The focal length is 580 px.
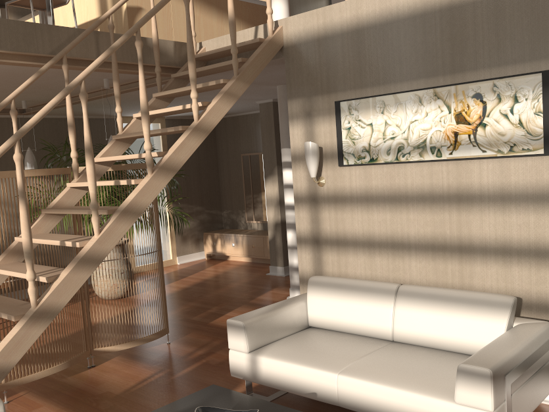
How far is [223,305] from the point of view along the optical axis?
260 inches

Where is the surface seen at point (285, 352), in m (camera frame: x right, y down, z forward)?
(0.07, 0.91, 3.62)

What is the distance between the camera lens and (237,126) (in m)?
9.84

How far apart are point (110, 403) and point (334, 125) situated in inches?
101

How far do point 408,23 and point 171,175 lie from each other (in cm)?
188

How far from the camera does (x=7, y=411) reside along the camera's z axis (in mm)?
4004

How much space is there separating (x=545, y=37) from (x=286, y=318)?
2365mm

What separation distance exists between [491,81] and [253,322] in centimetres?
212

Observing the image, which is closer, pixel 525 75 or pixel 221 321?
pixel 525 75

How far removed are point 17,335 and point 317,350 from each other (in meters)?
1.72

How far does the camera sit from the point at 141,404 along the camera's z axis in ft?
13.0

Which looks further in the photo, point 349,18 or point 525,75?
point 349,18

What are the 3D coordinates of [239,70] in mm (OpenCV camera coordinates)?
(-261, -1011, 4381)

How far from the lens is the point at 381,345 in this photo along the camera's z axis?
3620 mm

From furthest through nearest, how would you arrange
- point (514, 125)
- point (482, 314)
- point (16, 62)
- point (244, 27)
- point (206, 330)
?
point (244, 27)
point (206, 330)
point (16, 62)
point (514, 125)
point (482, 314)

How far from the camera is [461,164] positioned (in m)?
3.78

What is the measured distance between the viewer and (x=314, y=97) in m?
4.52

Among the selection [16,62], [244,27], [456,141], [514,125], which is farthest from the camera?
[244,27]

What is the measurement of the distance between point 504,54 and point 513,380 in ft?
6.29

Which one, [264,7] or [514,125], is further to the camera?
[264,7]

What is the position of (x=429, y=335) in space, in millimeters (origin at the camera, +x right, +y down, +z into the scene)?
(935, 779, 3497)

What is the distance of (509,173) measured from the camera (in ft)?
11.8

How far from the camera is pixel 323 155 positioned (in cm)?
453
